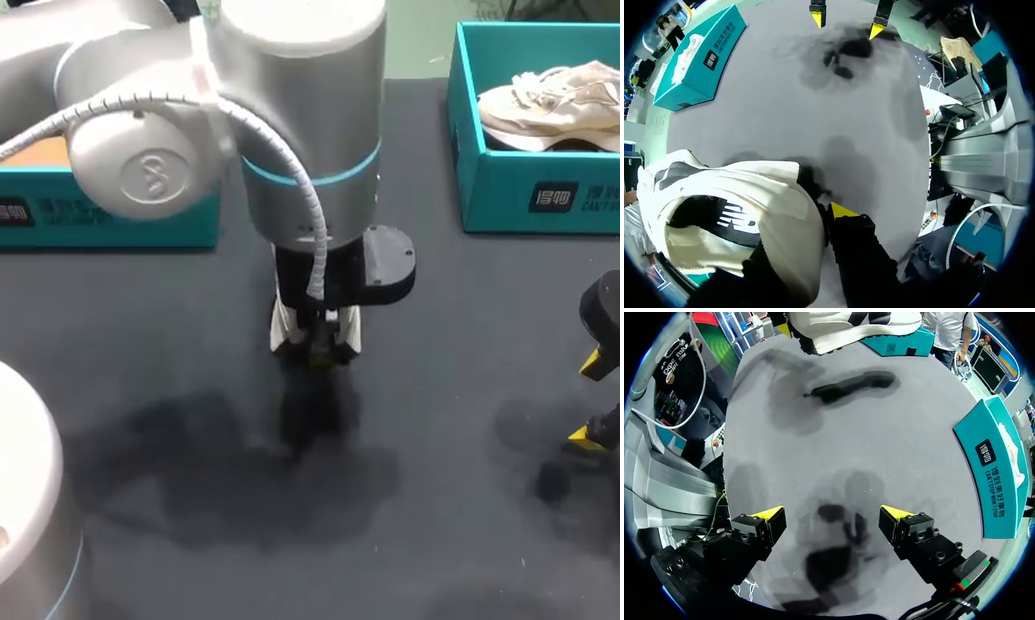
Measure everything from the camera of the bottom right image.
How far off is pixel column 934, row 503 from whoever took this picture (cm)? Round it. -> 22cm
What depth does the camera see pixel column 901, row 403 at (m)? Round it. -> 0.30m
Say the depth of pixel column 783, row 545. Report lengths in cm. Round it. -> 22cm
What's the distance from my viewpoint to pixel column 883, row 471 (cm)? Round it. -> 25cm
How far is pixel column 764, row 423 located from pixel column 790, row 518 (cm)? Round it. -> 24cm
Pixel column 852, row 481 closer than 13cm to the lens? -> nope
